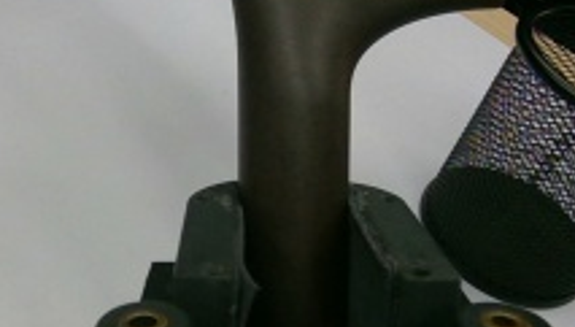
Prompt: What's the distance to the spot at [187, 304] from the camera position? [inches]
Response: 2.7 in

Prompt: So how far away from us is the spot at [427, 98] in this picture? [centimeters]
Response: 36.0 cm

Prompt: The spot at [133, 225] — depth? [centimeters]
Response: 23.6 cm

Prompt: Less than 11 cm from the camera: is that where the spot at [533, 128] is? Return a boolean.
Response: False

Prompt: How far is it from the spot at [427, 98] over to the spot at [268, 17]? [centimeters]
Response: 29.6 cm

